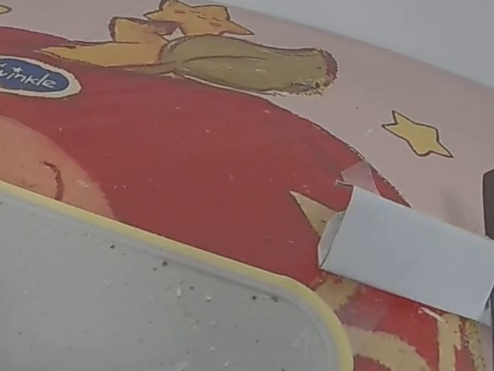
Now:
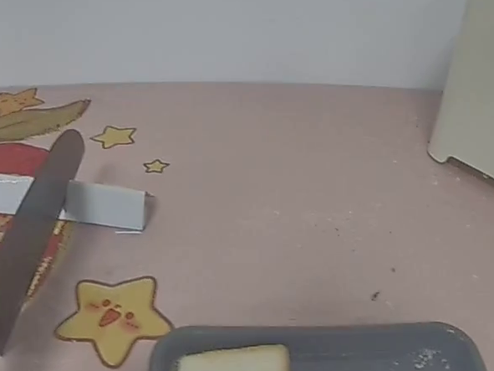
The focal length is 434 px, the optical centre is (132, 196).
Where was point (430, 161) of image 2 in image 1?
out of view
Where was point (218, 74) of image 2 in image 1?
[483, 73]
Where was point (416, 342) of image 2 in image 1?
out of view
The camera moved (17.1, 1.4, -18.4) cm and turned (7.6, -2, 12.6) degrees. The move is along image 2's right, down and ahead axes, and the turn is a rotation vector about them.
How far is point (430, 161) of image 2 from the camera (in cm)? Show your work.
Match in image 1: out of view, so can't triangulate
Estimated depth ≈ 31.4 cm
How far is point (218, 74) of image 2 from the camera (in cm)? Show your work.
Match in image 1: (483, 73)
Lens distortion: too large to triangulate
Estimated depth ≈ 47.2 cm
